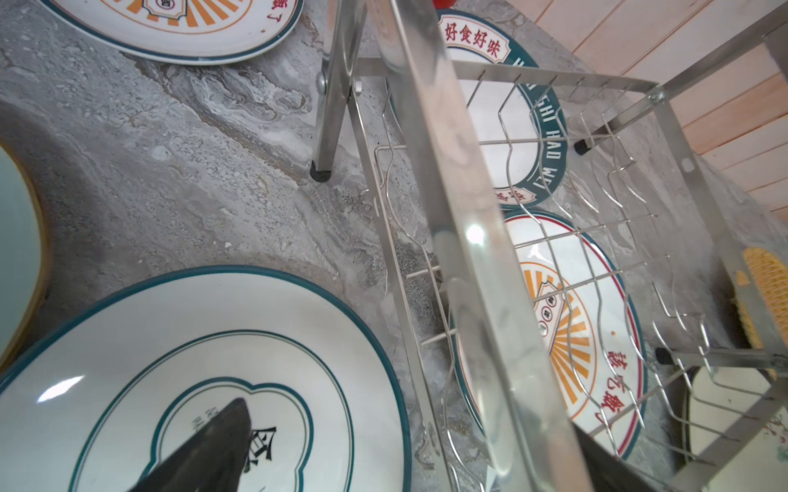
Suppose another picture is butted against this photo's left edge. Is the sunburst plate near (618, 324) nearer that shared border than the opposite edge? No
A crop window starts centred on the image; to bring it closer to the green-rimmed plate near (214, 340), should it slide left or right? Left
